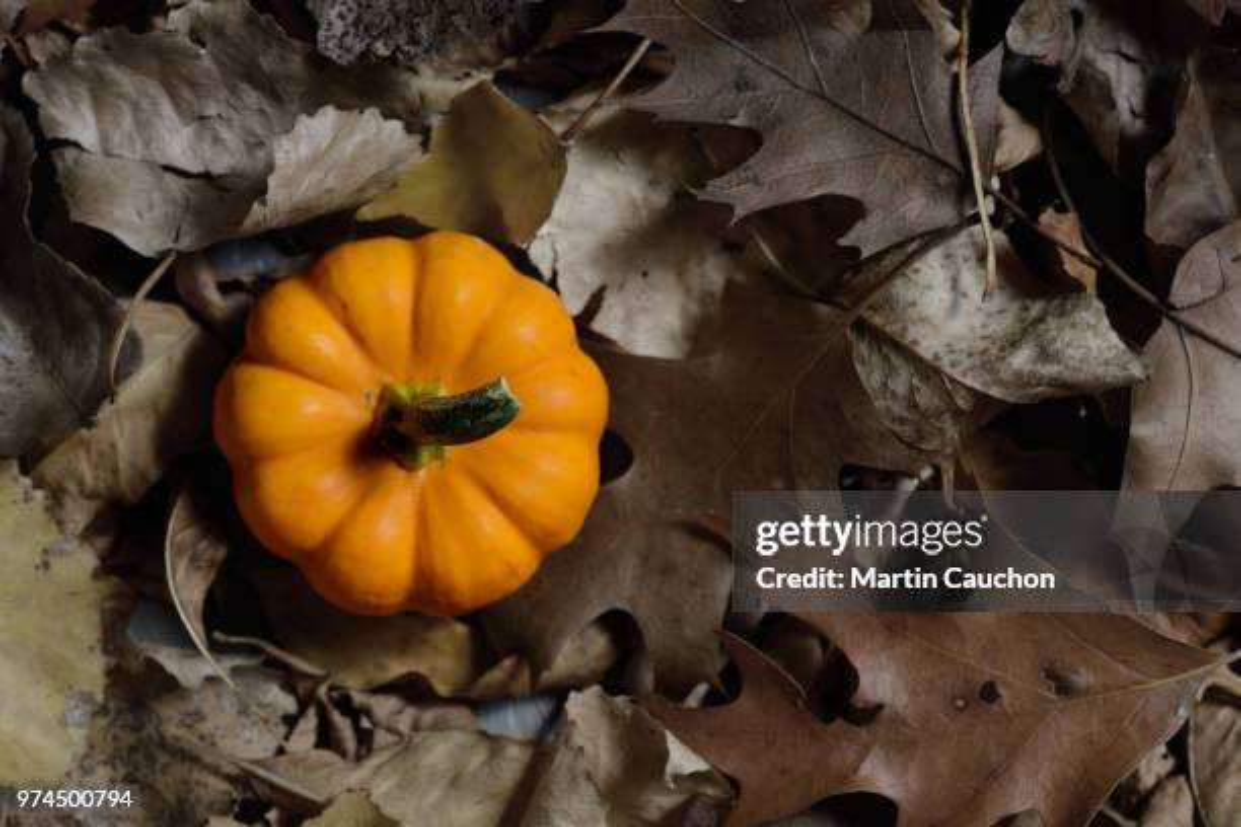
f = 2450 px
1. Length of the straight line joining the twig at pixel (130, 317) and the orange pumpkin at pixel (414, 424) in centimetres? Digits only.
6.8
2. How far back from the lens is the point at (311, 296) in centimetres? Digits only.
52.4
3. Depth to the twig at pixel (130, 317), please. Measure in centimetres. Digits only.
52.9
